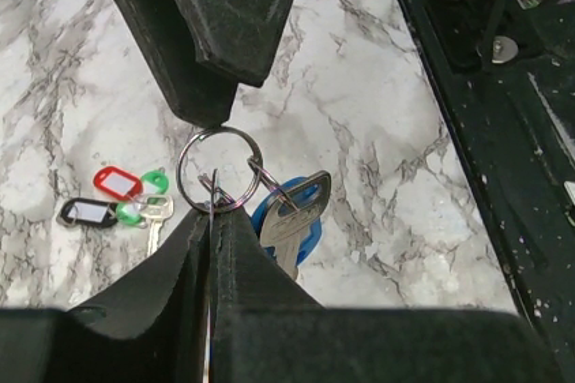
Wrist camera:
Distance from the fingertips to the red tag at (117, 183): 11 inches.
